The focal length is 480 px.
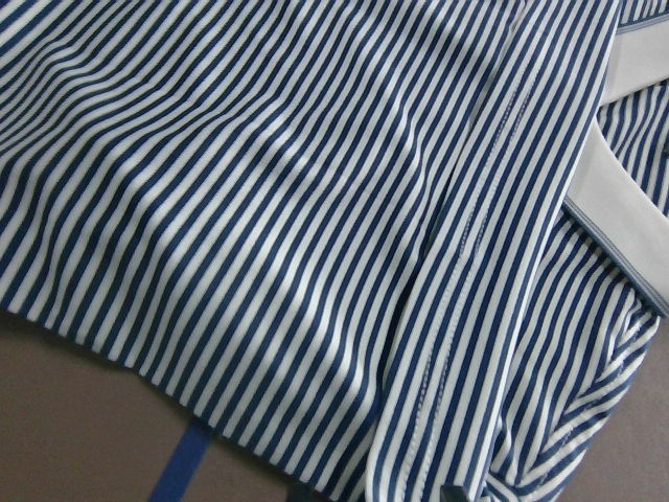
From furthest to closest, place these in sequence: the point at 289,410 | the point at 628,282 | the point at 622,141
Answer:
the point at 622,141
the point at 628,282
the point at 289,410

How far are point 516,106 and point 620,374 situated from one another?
0.13 meters

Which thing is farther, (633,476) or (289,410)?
(633,476)

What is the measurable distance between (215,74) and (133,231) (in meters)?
0.08

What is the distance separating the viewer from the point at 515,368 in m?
0.20

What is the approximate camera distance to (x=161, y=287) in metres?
0.17

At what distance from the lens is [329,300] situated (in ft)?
0.62

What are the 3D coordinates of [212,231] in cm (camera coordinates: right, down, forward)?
(-4.6, -0.7, 18.2)

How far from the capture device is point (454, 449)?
17.6 cm

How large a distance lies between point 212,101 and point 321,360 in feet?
0.40

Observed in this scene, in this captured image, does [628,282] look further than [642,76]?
No

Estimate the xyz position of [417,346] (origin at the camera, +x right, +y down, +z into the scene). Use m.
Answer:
(0.032, 0.038, 0.187)

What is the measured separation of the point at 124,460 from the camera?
0.16m

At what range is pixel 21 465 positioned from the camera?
0.515 ft

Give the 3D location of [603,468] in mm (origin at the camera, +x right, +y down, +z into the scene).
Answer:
(109, 89, 196)

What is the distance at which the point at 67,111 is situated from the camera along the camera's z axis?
7.55 inches

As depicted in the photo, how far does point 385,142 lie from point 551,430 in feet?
0.46

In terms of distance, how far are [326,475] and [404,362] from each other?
0.05m

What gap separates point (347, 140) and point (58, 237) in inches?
4.81

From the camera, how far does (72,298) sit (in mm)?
173

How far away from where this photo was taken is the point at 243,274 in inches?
7.09

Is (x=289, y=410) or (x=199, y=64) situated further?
(x=199, y=64)

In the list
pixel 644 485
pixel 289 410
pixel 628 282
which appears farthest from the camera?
pixel 628 282
